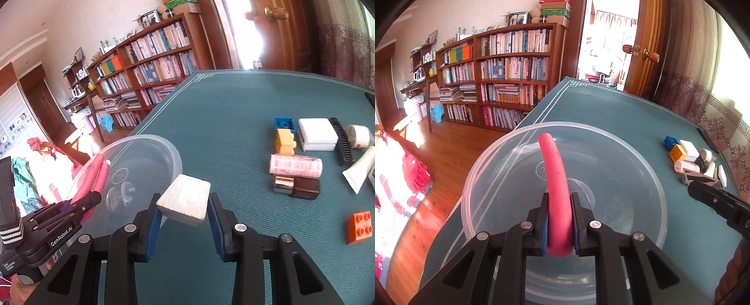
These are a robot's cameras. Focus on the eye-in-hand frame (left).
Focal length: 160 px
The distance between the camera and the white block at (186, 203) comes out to 9.9 cm.
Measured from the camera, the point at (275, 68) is 47.4 cm away.
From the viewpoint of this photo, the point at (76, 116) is 237.7 cm away.
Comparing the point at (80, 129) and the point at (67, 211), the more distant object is the point at (80, 129).
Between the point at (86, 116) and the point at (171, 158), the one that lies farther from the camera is the point at (86, 116).
